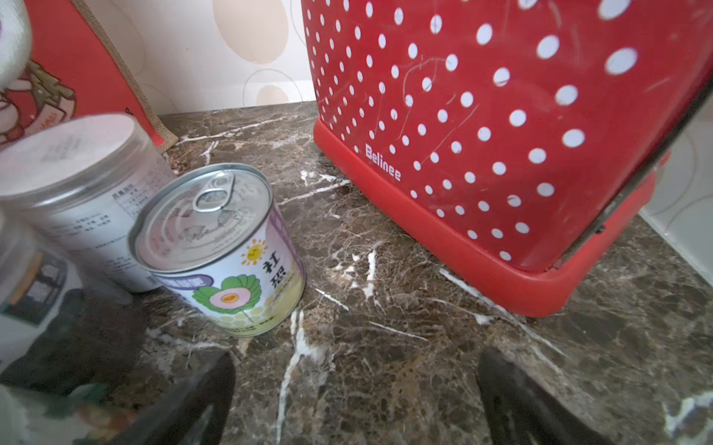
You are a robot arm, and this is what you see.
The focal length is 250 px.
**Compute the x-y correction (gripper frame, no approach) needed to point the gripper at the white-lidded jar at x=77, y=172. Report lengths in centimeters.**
15 centimeters to the left; 5 centimeters up

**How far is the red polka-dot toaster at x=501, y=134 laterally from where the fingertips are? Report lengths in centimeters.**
6 centimeters to the right

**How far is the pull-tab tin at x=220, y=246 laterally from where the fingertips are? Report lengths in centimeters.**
7 centimeters to the left

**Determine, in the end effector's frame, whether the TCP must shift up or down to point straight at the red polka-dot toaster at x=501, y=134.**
Up

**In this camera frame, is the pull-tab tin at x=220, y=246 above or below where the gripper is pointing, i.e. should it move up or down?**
Up

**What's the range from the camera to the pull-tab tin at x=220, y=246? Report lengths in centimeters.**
12 centimeters

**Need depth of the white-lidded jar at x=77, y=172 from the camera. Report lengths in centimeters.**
13 centimeters

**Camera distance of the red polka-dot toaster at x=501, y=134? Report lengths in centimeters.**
11 centimeters

